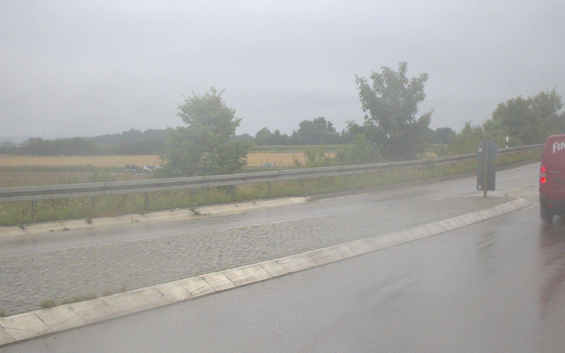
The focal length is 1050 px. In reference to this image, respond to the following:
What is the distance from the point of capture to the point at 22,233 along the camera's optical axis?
20.8 m

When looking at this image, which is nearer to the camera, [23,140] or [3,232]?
[23,140]

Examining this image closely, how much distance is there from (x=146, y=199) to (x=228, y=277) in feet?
48.6

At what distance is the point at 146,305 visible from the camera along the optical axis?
1052cm

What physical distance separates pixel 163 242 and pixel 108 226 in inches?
266

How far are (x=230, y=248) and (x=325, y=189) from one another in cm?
1763

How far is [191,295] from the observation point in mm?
11185

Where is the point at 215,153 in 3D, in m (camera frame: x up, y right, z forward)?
(0.78, -2.35, 36.66)

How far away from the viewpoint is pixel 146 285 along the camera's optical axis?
11.3 m

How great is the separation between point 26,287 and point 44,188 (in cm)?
1170

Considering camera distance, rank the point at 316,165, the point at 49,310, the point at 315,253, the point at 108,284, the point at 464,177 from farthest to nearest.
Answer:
the point at 464,177 > the point at 316,165 > the point at 315,253 > the point at 108,284 > the point at 49,310

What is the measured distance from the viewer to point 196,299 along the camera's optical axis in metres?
11.3

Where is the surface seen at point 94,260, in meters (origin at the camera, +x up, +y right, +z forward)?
(-1.08, -2.42, 13.48)

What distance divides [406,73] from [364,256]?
35.4 m

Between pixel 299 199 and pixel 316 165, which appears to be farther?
pixel 316 165

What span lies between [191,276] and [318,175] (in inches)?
830

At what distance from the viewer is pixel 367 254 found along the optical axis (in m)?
16.1

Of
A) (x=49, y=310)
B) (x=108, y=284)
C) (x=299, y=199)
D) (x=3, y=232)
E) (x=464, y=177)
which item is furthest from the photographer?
(x=464, y=177)

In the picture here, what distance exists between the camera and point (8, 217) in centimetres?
2241

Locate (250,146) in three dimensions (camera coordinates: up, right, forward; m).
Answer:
(1.09, -1.18, 38.43)

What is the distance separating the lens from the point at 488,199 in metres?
27.3

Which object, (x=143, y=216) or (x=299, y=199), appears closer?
(x=143, y=216)

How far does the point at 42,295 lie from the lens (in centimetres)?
1033
